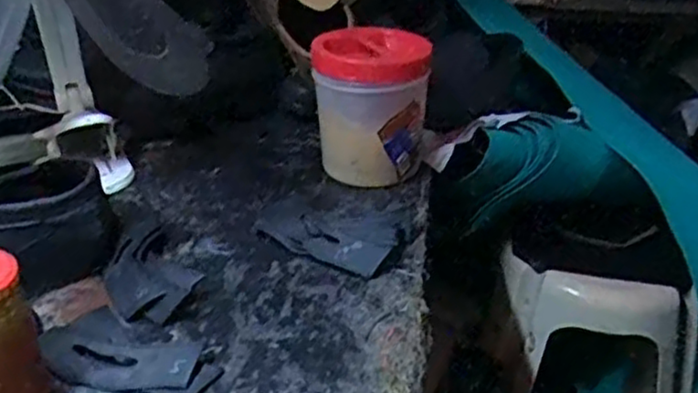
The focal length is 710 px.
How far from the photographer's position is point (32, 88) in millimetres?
860

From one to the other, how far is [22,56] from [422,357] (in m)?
0.62

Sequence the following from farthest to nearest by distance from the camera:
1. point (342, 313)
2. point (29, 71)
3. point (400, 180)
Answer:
point (29, 71) → point (400, 180) → point (342, 313)

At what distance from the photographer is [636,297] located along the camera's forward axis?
3.043ft

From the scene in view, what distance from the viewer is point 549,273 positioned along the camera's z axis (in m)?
0.94

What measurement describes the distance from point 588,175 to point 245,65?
469mm

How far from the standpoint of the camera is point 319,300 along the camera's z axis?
1.910 feet

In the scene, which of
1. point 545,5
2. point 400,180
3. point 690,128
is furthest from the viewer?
point 690,128

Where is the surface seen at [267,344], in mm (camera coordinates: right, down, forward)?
(-62, 111, 536)

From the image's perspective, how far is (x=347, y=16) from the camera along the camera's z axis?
82.2 cm

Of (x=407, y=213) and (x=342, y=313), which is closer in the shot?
(x=342, y=313)

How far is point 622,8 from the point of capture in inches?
54.25

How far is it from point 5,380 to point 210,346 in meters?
0.14

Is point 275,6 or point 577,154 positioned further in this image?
point 577,154

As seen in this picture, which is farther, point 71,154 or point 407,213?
point 71,154

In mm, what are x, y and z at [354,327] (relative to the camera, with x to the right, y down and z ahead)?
(4, 102, 552)

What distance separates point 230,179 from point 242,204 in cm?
6.1

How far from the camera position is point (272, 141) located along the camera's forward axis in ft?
2.82

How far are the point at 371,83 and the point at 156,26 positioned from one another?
203 millimetres

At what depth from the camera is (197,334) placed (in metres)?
0.55

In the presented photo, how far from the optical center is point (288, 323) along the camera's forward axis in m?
0.56

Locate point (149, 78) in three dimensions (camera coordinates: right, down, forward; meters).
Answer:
(-0.187, -0.111, 0.668)

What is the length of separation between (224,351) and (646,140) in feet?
3.36
